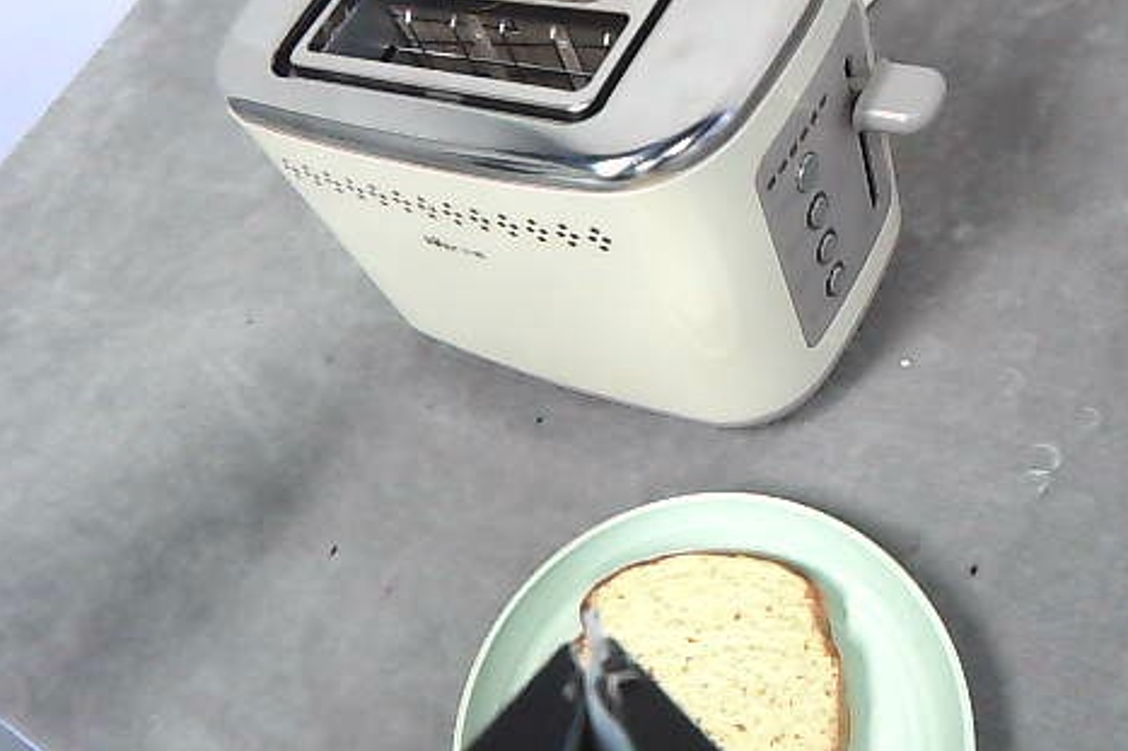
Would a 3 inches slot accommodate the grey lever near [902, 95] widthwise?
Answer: Yep
